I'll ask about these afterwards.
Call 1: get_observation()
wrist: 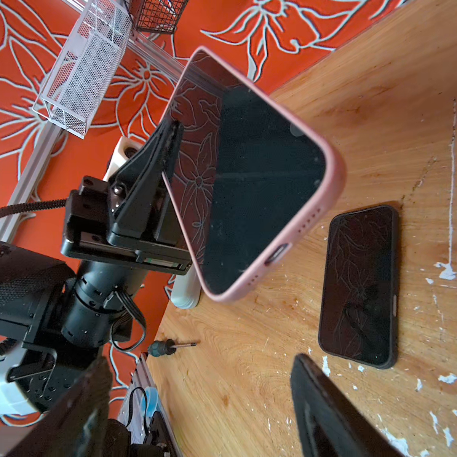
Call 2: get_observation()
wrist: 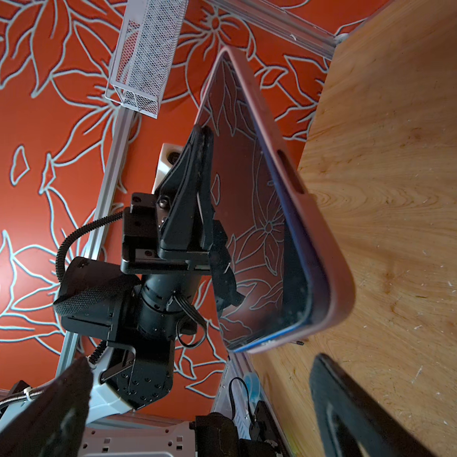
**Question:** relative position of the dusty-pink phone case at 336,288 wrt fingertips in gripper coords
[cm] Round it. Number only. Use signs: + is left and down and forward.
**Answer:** [-4, -4, 0]

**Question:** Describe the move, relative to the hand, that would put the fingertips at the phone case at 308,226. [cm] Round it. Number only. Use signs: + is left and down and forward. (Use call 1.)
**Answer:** [-4, -5, 2]

